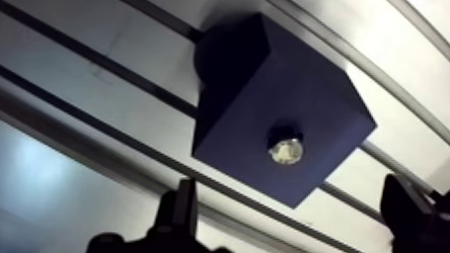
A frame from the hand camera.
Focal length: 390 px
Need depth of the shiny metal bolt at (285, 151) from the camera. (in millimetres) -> It's about 203 millimetres away.
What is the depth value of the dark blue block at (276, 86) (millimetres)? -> 190 millimetres, roughly.
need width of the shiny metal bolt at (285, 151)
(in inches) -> 0.7 inches wide.
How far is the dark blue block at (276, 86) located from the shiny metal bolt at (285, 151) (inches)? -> The distance is about 1.4 inches.
